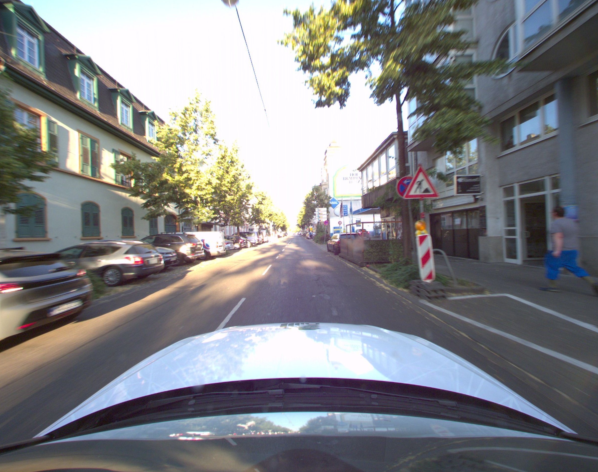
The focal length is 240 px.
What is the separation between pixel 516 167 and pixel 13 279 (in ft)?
43.9

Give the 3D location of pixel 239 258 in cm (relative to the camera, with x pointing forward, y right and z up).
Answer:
(1681, -421, -153)

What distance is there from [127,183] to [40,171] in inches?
508

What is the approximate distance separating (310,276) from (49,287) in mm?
6493

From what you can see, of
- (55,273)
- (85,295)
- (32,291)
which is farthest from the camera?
(85,295)

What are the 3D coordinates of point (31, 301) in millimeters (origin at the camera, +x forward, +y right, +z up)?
(3646, -4084, -994)

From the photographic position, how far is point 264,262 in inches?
510

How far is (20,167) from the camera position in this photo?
5.65 m

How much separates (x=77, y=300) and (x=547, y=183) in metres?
12.6

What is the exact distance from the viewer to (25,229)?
35.7 ft

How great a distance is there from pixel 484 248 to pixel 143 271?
501 inches

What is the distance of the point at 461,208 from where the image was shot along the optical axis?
11.1 m

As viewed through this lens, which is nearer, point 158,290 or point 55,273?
point 55,273

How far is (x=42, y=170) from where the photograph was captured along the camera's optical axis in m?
6.56

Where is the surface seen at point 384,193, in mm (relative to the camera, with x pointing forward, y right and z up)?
(14969, 5307, 2625)

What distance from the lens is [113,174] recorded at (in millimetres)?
16228

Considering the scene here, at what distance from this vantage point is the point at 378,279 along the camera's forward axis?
7522mm

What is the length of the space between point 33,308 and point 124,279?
485cm

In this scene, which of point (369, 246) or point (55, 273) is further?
point (369, 246)

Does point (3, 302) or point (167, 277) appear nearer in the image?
point (3, 302)

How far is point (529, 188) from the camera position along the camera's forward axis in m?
9.53

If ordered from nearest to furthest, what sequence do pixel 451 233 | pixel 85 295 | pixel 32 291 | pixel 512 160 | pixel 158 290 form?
1. pixel 32 291
2. pixel 85 295
3. pixel 158 290
4. pixel 512 160
5. pixel 451 233

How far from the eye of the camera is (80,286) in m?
4.53
